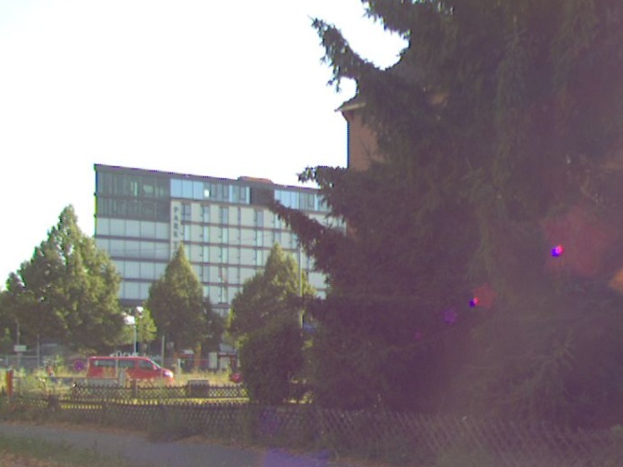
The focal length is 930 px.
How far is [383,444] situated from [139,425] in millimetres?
7332

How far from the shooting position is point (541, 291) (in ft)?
45.2

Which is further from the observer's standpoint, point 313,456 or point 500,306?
point 500,306

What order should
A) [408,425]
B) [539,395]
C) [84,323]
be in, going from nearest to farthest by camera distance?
[539,395], [408,425], [84,323]

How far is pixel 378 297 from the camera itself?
15.5 m

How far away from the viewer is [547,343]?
13.7m

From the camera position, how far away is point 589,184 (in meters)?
16.9

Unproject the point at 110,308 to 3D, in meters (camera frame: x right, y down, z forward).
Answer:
(-17.14, 6.33, 80.42)

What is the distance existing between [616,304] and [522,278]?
225 centimetres

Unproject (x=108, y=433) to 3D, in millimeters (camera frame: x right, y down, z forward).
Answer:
(-4169, 3996, 19045)

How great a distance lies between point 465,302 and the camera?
602 inches

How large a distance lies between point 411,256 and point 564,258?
4070mm

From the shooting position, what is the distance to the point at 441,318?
14.9 metres

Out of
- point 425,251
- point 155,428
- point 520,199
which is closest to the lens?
point 520,199

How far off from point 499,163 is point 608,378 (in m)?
3.56

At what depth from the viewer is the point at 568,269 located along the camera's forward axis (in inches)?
499

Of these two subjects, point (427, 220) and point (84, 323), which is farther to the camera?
point (84, 323)

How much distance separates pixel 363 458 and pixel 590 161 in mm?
7666

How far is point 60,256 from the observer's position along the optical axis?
81.2 metres

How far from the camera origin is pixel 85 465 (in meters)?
12.9

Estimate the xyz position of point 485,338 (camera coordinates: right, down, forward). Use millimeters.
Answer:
(2778, 1617, 14563)

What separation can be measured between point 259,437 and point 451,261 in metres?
4.40

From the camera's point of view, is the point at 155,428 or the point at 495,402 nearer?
the point at 495,402
